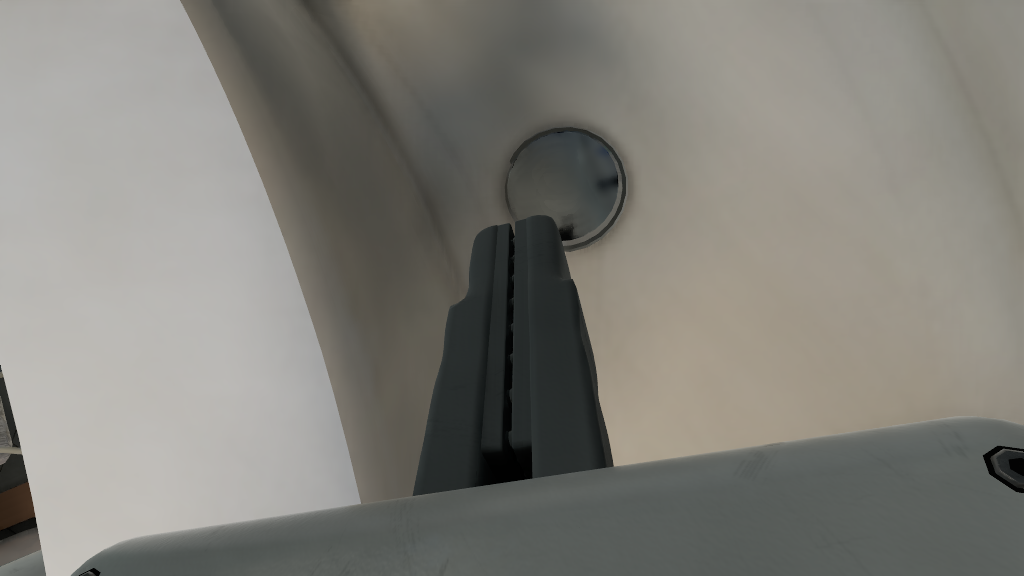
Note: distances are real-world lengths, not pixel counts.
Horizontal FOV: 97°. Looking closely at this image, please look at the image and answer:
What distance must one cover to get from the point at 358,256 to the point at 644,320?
0.449 feet

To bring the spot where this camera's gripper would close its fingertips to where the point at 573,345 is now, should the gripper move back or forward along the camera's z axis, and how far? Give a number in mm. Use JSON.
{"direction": "back", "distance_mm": 65}

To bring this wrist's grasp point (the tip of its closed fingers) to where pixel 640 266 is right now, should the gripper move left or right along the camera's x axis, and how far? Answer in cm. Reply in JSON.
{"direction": "right", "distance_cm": 6.0}

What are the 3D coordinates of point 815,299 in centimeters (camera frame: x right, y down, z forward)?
(13.9, 0.5, 21.0)

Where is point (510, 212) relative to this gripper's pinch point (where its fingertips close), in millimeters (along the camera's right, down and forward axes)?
(-4, -18, 93)

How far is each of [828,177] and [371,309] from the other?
210mm

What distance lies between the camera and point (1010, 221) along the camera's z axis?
0.185m

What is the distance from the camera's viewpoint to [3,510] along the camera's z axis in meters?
1.230

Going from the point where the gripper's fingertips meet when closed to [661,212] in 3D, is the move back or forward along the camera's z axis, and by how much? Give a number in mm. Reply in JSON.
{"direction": "forward", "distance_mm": 83}

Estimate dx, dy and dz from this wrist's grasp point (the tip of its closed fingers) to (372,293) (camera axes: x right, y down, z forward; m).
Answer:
(-0.053, 0.023, 0.019)

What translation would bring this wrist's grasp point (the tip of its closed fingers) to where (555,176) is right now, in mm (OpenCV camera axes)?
(18, -35, 83)

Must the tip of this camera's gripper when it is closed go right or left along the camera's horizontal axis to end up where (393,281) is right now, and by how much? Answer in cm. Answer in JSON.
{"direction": "left", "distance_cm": 5.0}

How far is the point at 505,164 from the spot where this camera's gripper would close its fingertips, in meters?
0.106

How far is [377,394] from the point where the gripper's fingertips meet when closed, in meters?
0.072

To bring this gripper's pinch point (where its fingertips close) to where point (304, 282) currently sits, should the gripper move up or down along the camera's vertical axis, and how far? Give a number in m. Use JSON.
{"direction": "down", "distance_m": 0.019}

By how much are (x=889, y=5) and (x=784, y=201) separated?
0.301 feet

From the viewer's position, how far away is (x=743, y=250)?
21.9 cm

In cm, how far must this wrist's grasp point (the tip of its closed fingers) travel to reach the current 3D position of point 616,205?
9.8

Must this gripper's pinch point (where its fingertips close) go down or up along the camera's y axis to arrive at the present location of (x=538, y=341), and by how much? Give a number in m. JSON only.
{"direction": "down", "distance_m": 0.030}

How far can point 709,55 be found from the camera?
22.6 cm
